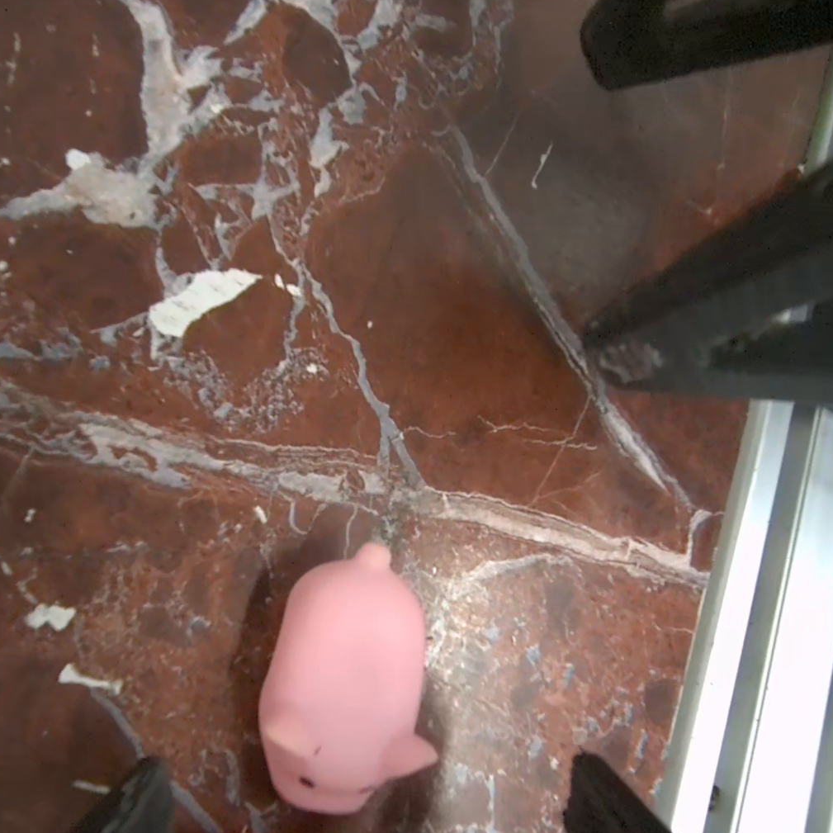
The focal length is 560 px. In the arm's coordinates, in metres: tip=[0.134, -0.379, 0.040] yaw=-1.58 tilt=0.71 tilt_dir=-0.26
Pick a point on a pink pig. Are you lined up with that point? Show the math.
Pink pig: pixel (343, 688)
Spot straight below the gripper: (356, 779)
Offset right in the picture: about -0.003 m
Offset up in the picture: about 0.016 m
Picture right, in the arm's axes = (cos(yaw), sin(yaw)) = (cos(-1.58), sin(-1.58)) = (-0.009, -1.000)
Picture up, in the arm's axes = (-sin(yaw), cos(yaw)) = (1.000, -0.009)
Move = offset right * picture right + offset up * picture up = -0.003 * (-0.009, -1.000) + 0.016 * (1.000, -0.009) = (0.016, 0.003) m
Goal = tip + move = (0.134, -0.379) + (0.016, 0.003) = (0.150, -0.376) m
Distance to move = sqrt(0.016^2 + 0.003^2) = 0.016 m
Lined up (within 0.02 m)? 0.016 < 0.02, so yes
